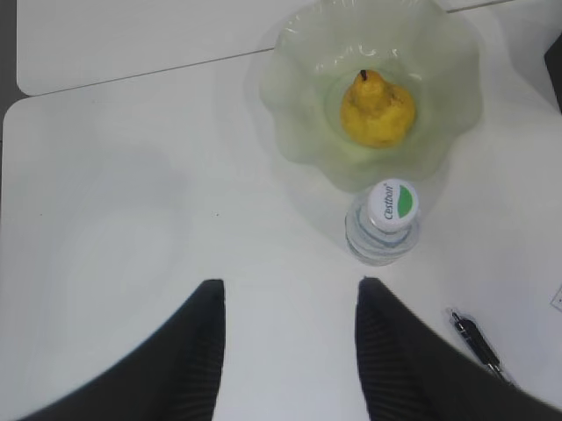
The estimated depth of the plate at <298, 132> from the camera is 45.6 cm.
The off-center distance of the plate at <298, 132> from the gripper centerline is 1.3 cm to the right.
